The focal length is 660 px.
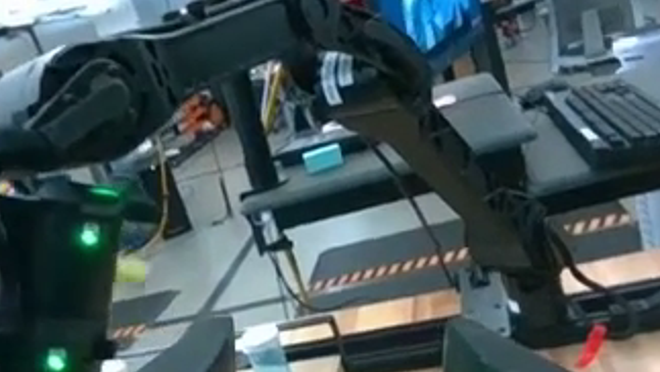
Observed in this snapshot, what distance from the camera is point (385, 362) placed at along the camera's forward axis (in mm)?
726

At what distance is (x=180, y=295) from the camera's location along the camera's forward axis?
3.444m

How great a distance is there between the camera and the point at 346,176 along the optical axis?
3.304ft

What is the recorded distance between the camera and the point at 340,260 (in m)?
3.282

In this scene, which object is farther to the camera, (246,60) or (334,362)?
(334,362)

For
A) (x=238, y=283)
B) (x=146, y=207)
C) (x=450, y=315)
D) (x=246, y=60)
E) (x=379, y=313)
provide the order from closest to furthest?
(x=146, y=207)
(x=246, y=60)
(x=450, y=315)
(x=379, y=313)
(x=238, y=283)

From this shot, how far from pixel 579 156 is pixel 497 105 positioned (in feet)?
0.581

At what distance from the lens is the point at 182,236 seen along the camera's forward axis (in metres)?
4.450

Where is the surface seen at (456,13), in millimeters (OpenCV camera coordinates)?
(229, -315, 1257)

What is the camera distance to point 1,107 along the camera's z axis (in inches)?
11.91

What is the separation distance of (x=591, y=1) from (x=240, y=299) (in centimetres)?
246.8

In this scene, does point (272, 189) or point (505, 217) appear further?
point (272, 189)

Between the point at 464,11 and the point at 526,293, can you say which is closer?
the point at 526,293

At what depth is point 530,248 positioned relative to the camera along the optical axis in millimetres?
645

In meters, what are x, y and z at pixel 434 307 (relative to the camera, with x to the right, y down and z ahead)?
(0.128, 0.152, 0.825)

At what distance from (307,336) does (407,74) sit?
18.31 inches

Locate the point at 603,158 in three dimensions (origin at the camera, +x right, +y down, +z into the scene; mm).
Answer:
(369, -36, 930)

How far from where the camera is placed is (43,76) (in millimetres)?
286

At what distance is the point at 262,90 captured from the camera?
1107 mm

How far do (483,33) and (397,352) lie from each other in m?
0.926

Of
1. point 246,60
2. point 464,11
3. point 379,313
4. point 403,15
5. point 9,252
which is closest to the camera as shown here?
point 9,252

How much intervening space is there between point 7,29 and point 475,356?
5.063 m

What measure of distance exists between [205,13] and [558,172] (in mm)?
728
